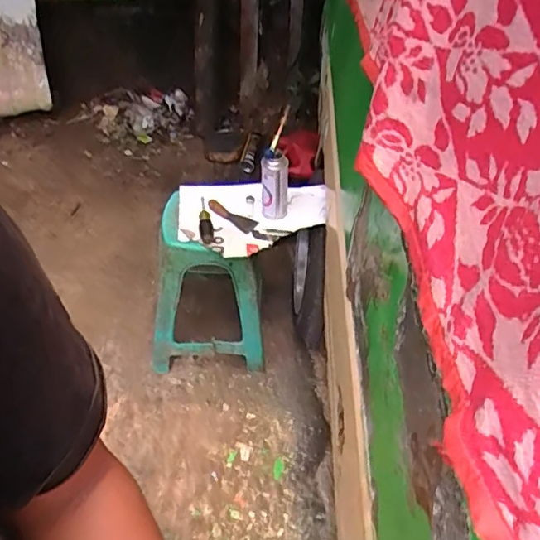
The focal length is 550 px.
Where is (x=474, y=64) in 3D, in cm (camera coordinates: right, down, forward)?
(21.6, -21.8, 58.0)

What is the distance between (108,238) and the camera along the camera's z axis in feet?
6.629

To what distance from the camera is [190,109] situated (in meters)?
2.396

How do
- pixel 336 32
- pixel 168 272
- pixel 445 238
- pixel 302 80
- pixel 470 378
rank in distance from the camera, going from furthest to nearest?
1. pixel 302 80
2. pixel 336 32
3. pixel 168 272
4. pixel 445 238
5. pixel 470 378

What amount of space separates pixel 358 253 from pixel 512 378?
549 mm

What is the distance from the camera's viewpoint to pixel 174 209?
1395 mm

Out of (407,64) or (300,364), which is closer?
(407,64)

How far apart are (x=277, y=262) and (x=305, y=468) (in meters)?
0.780

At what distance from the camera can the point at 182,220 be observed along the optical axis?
1.364 meters

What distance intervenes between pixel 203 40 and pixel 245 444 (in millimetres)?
1714

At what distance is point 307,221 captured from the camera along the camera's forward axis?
1.383 meters

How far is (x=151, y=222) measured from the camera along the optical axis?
1999mm

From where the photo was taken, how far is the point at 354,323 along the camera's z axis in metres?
0.926

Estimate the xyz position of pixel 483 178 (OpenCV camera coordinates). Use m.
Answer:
(0.217, -0.093, 0.557)

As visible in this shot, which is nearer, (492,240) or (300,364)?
(492,240)

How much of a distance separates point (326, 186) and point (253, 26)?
1.140 m

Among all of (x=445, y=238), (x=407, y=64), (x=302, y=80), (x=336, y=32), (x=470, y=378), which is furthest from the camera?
(x=302, y=80)

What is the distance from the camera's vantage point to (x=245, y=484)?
4.449ft

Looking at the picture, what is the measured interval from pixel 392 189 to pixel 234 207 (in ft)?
2.586

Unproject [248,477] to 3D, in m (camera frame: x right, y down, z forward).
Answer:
(-0.055, 0.519, 1.373)

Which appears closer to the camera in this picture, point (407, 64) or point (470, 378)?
point (470, 378)

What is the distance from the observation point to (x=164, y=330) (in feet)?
4.685

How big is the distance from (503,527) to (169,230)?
105.6cm
